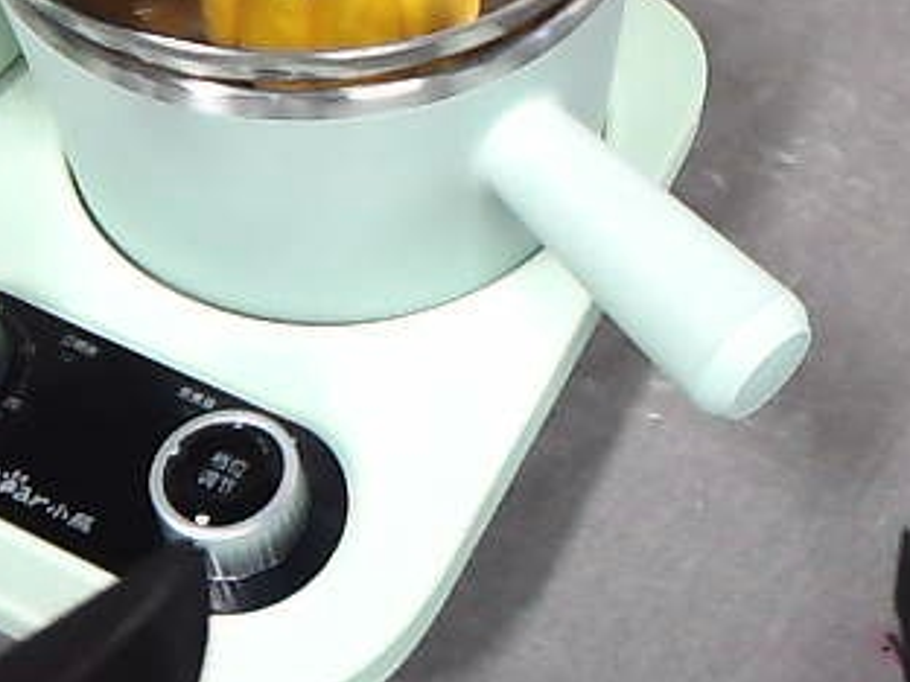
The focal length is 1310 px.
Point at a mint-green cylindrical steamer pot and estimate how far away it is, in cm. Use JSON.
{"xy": [371, 182], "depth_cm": 29.6}
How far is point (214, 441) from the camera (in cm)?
29.7
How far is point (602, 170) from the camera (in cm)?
29.2
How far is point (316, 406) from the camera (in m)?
0.325
